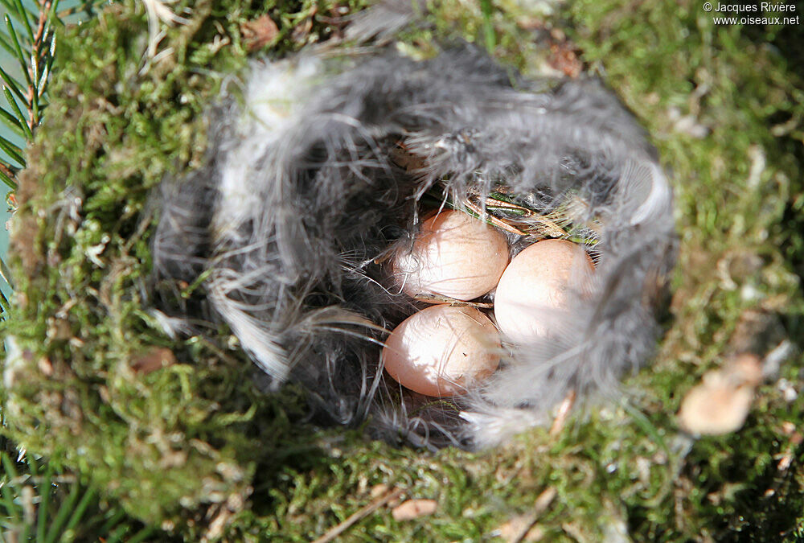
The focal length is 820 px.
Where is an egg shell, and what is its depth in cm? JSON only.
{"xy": [442, 350], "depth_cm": 9.3}
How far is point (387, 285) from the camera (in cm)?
10.0
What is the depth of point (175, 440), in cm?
7.0
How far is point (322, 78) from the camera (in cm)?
7.3
